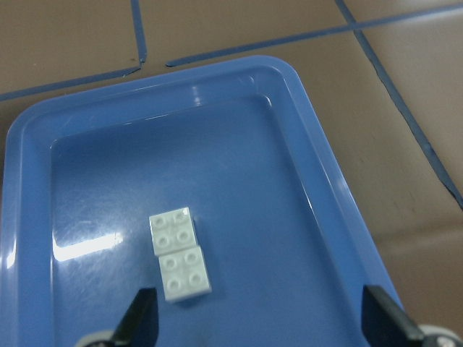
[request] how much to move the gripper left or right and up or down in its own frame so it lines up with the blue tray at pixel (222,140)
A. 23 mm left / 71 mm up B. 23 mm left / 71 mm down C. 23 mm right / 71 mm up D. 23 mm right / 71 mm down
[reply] A
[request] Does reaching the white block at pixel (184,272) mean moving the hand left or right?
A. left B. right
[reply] A
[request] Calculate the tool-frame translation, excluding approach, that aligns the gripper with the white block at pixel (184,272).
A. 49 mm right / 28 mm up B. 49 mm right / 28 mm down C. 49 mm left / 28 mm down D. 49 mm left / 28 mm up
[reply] C
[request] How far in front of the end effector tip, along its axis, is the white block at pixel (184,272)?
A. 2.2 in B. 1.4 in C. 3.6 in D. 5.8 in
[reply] C
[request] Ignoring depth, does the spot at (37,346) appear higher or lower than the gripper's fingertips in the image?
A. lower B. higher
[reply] A
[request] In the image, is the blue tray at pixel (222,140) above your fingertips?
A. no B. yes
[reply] B
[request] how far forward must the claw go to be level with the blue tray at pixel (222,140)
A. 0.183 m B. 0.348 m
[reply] A
